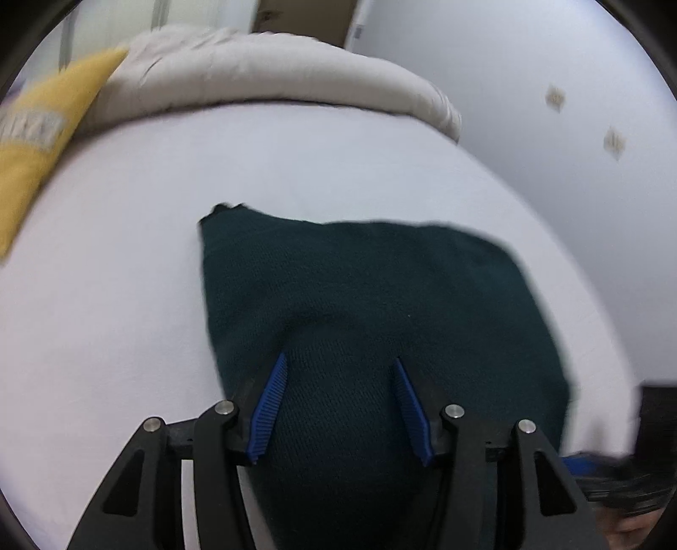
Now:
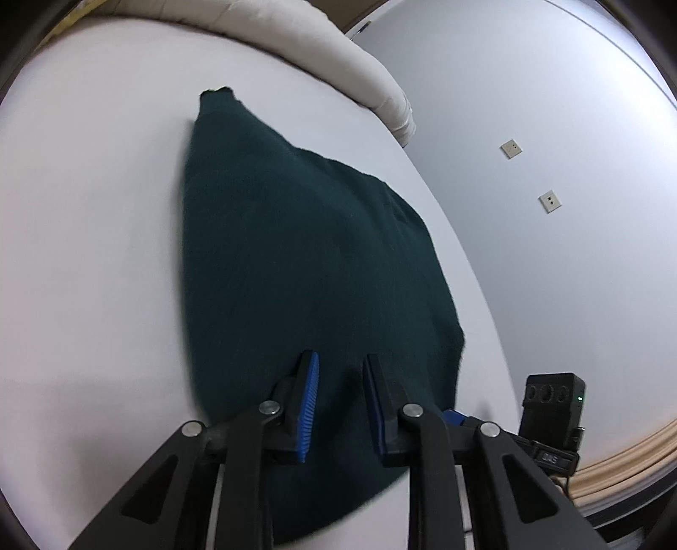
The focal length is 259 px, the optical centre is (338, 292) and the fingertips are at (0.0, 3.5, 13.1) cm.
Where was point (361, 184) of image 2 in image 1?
[419, 241]
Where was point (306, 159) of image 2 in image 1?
[342, 237]
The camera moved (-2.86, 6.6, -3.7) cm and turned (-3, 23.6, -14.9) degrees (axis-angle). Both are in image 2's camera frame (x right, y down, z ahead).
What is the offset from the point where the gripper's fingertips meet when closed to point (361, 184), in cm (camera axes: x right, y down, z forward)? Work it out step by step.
In image 1: (419, 241)
Lens distortion: too large to triangulate
Depth ≈ 23.0 cm
Right of the camera ≈ 2.1 cm
Down from the camera ≈ -10.2 cm
Offset = (right, down, depth) − fingertips = (2.1, -10.2, 23.0) − (0.0, 3.5, 13.1) = (2.1, -13.7, 9.9) cm
Between the fingers? no
